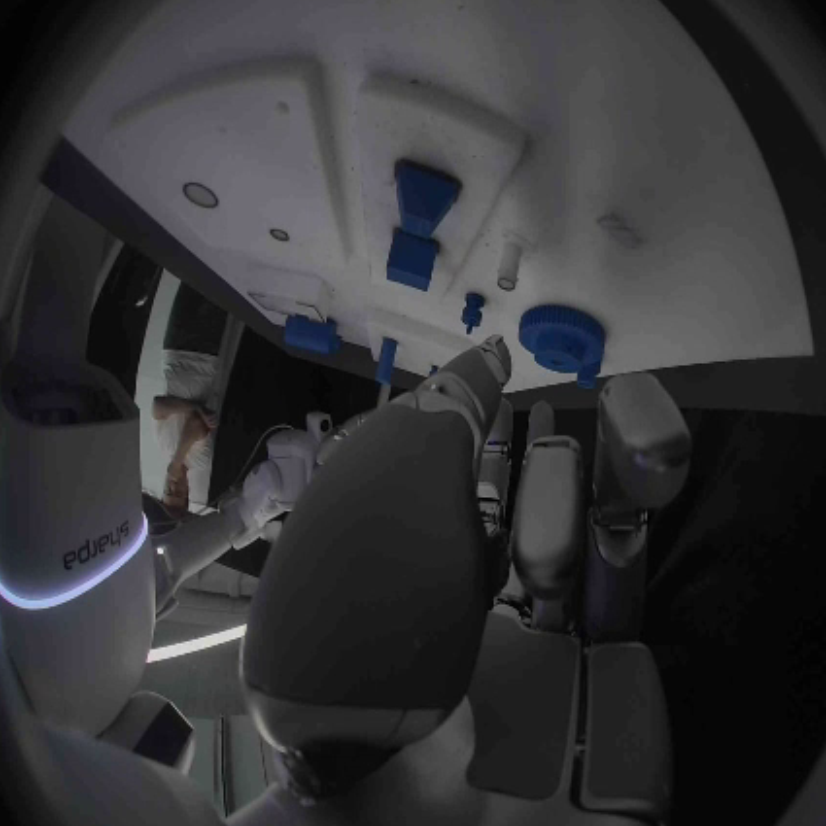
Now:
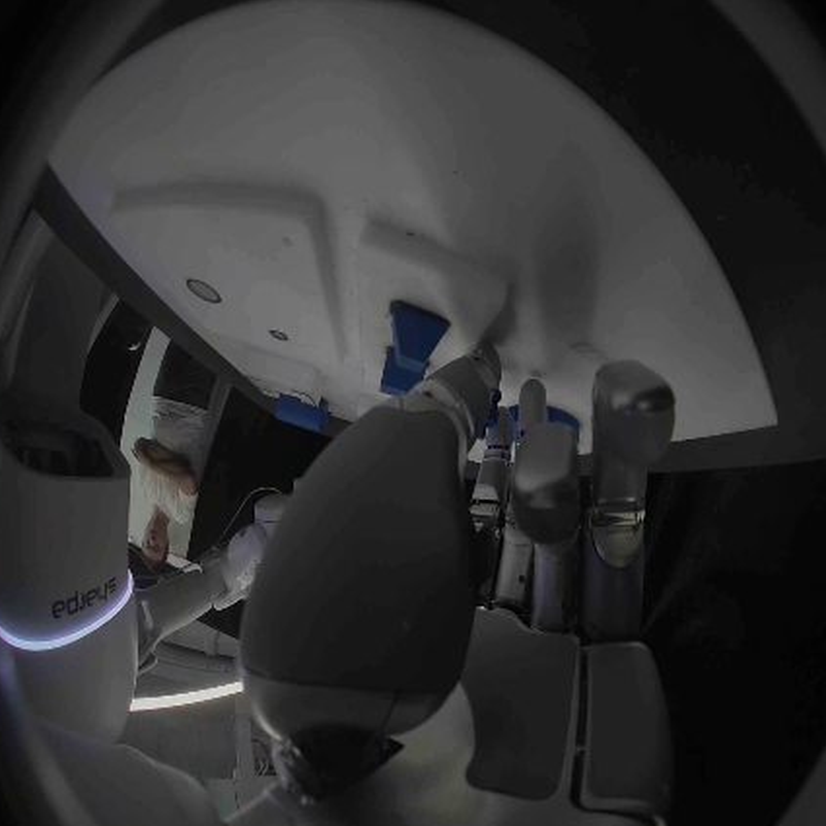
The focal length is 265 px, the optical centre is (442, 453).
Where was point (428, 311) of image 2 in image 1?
[436, 170]
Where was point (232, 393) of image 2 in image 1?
[244, 334]
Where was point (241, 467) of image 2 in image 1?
[256, 409]
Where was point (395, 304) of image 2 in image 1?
[399, 164]
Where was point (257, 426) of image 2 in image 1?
[270, 367]
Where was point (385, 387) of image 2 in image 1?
[392, 272]
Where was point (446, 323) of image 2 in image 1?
[456, 184]
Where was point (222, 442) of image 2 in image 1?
[236, 386]
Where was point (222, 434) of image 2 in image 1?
[235, 378]
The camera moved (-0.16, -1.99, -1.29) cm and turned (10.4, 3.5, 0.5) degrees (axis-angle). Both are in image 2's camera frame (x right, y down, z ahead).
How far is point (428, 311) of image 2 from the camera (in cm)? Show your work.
Match in image 1: (436, 170)
Lens distortion: too large to triangulate
Depth by eye: about 9.8 cm
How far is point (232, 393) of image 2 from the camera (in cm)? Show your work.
Match in image 1: (244, 334)
Lens distortion: too large to triangulate
Depth by eye: about 105.2 cm
